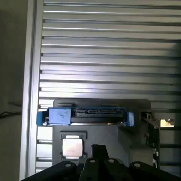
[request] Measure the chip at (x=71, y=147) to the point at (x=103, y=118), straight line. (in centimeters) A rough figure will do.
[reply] 16cm
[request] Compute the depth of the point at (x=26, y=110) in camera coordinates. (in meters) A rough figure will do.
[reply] 0.33m
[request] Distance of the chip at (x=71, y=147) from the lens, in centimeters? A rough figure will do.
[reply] 31cm
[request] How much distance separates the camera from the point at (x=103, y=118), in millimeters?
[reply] 181mm
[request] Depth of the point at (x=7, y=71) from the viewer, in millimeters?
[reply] 1174mm
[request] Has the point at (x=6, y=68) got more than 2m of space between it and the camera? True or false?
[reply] false
